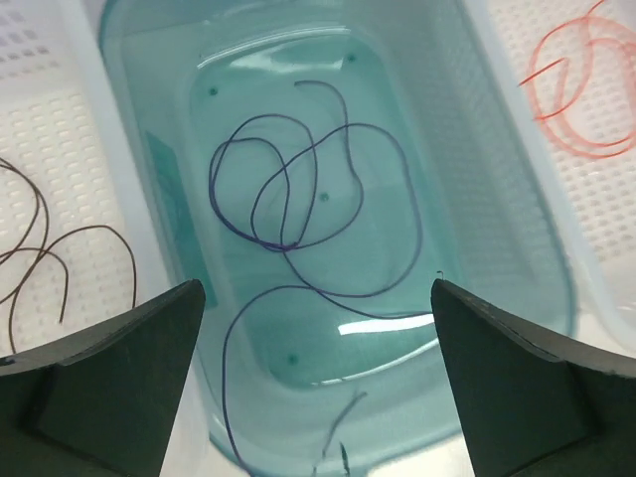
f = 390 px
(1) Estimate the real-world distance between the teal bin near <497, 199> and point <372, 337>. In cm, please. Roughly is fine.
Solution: Around 16 cm.
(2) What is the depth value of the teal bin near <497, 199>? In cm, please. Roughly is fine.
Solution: Around 34 cm.
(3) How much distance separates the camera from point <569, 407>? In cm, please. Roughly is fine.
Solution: Around 7 cm.
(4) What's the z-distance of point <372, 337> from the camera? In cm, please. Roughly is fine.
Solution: Around 31 cm.
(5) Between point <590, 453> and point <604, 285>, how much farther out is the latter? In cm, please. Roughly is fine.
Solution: Around 17 cm.
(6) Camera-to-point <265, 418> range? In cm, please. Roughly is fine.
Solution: Around 30 cm.
